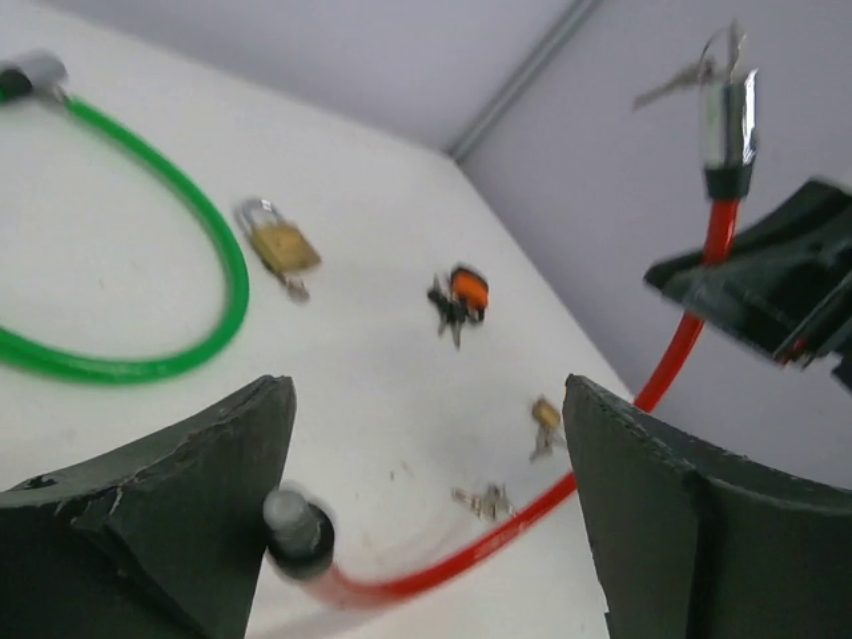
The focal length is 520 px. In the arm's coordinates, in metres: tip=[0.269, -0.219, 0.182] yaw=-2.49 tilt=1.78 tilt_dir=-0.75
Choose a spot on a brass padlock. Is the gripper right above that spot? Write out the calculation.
Brass padlock: at (285, 252)
Spot straight below the gripper: (195, 605)
Gap right in the picture ≈ -0.036 m (measured parallel to the ground, though from here the point appears right of the landing spot)
Gap up in the picture ≈ 0.248 m
Picture right, in the arm's axes = (cos(yaw), sin(yaw)) = (cos(-2.49), sin(-2.49)) = (-0.795, -0.606)
Picture up, in the arm's axes = (-sin(yaw), cos(yaw)) = (0.606, -0.795)
Move = gap right × picture right + gap up × picture up = -0.036 × (-0.795, -0.606) + 0.248 × (0.606, -0.795) = (0.179, -0.175) m
Goal = tip + move = (0.269, -0.219) + (0.179, -0.175) = (0.448, -0.394) m
Length of the move = √(0.179² + (-0.175)²) = 0.250 m
Lined up (within 0.02 m)? 0.250 ≥ 0.02, so no
